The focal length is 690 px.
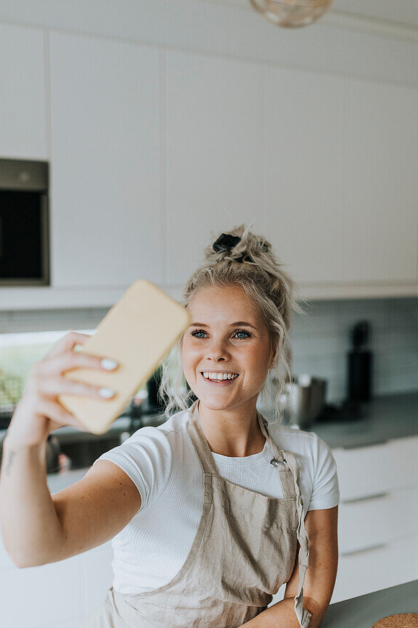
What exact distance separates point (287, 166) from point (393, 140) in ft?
1.98

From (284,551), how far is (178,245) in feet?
4.96

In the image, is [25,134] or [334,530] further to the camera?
[25,134]

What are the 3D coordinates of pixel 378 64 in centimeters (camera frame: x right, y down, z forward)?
(74, -109, 306)

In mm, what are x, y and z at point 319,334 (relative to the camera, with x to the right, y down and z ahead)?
(541, 101, 3389)

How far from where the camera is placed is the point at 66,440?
266 cm

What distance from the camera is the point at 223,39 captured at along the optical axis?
2.69m

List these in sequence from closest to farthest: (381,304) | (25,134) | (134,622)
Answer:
(134,622) < (25,134) < (381,304)

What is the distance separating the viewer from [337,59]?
117 inches

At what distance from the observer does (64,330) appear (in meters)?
2.76

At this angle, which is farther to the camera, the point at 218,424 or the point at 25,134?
the point at 25,134

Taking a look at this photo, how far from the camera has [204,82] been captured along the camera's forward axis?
2652mm

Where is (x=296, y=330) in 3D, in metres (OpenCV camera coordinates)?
(0.42, 0.08, 3.32)

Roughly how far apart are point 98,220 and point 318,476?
1.39m

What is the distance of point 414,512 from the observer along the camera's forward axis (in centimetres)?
291

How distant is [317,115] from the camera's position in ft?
9.60

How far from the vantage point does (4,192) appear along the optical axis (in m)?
2.30

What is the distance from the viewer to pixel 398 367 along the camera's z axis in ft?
12.1

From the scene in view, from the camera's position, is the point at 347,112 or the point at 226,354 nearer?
the point at 226,354

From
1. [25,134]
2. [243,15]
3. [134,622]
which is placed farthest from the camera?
[243,15]

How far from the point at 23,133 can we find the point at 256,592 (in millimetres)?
1672

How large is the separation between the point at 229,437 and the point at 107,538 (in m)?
0.39

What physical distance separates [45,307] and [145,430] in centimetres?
122
